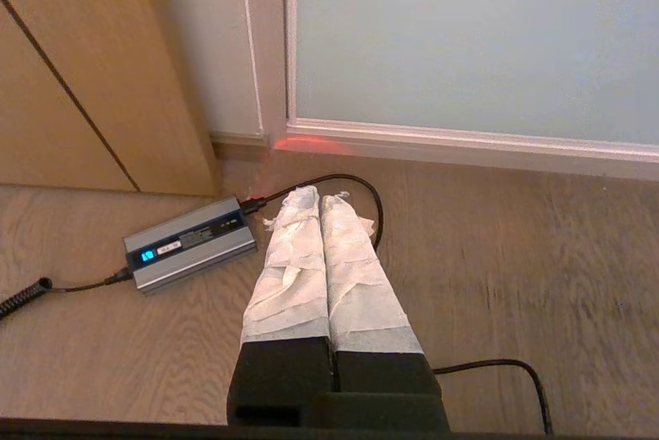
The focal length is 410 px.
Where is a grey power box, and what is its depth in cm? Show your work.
Pixel: (205, 237)
Edges: (129, 267), (246, 221)
Span in the image = √((246 − 129)² + (267 − 221)²) = 126 px
Physical span ≈ 21.8 cm
Depth = focal length × physical span ÷ span in the image = 410 × 21.8 ÷ 126 = 70.9 cm
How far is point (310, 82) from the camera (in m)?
0.711
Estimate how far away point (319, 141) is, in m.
0.829
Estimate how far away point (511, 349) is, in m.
0.680
